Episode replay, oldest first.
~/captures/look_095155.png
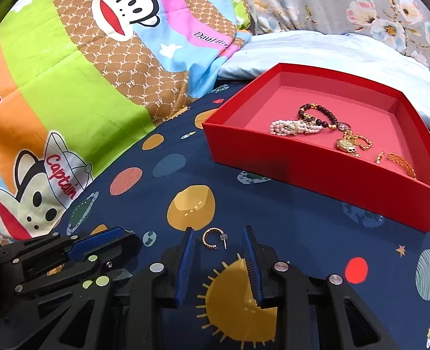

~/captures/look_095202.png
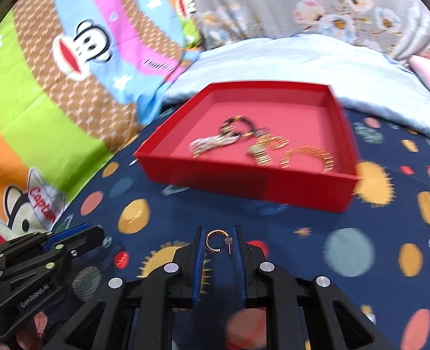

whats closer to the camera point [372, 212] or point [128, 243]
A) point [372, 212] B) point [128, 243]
A
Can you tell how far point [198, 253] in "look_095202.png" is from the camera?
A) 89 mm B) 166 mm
A
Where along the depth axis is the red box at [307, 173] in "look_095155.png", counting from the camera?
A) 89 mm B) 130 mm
B
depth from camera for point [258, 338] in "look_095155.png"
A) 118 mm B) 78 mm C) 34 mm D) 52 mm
B
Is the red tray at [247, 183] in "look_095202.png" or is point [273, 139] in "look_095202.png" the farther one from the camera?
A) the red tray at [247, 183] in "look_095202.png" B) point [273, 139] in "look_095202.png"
B
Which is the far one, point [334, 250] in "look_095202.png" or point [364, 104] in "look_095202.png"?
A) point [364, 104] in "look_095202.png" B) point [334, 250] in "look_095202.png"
A
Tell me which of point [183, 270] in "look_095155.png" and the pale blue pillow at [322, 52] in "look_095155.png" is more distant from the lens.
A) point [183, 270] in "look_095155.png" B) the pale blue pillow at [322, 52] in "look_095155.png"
B
